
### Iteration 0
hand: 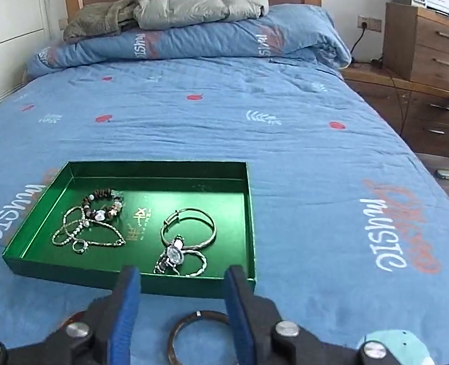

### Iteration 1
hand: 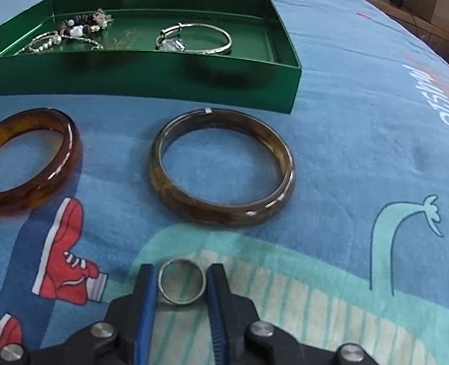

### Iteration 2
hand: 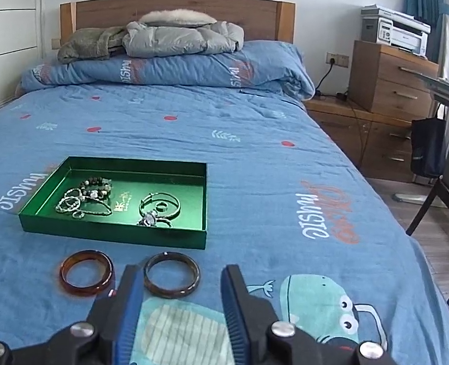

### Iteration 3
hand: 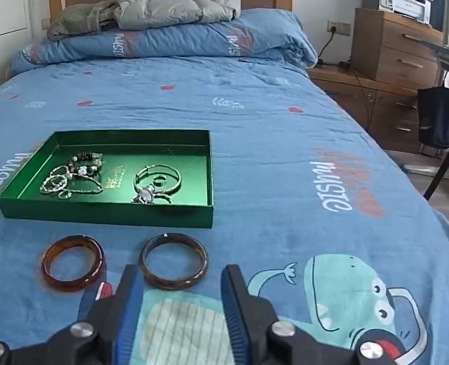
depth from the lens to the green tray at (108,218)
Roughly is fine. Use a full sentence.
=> By my estimate, the green tray at (108,218) is 35cm from the camera.
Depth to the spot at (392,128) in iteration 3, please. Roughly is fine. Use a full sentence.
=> The depth at the spot at (392,128) in iteration 3 is 167cm.
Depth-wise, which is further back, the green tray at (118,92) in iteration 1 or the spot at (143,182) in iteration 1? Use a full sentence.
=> Of the green tray at (118,92) in iteration 1 and the spot at (143,182) in iteration 1, the more distant from the viewpoint is the green tray at (118,92) in iteration 1.
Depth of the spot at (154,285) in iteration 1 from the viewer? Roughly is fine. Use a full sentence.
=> The spot at (154,285) in iteration 1 lies at roughly 10cm from the camera.
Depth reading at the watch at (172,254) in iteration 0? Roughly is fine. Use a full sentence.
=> The photo places the watch at (172,254) in iteration 0 at a depth of 33cm.
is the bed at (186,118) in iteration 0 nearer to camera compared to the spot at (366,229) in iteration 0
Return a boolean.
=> false
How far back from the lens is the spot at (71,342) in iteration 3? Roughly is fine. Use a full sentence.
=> The depth of the spot at (71,342) in iteration 3 is 6cm.
